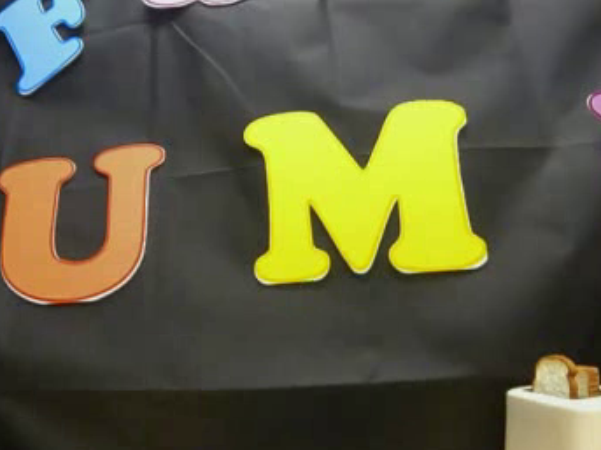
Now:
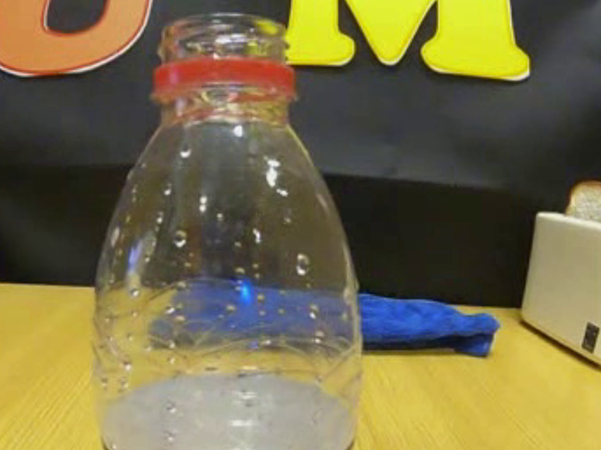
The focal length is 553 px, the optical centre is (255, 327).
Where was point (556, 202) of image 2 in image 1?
[524, 376]
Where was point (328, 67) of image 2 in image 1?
[308, 283]
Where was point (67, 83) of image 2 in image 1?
[81, 311]
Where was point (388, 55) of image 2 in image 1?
[359, 264]
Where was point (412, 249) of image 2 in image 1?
[401, 439]
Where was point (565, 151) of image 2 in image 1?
[528, 325]
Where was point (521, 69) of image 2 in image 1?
[479, 255]
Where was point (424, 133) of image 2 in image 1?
[400, 335]
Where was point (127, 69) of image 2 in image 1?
[132, 296]
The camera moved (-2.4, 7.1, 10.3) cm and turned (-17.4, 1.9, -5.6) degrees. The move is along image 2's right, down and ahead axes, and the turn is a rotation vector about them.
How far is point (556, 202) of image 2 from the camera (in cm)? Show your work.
Match in image 1: (524, 376)
Lens distortion: too large to triangulate
Depth: about 61.0 cm
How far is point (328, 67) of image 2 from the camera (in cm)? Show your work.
Match in image 1: (308, 283)
Lens distortion: too large to triangulate
Depth: about 58.9 cm
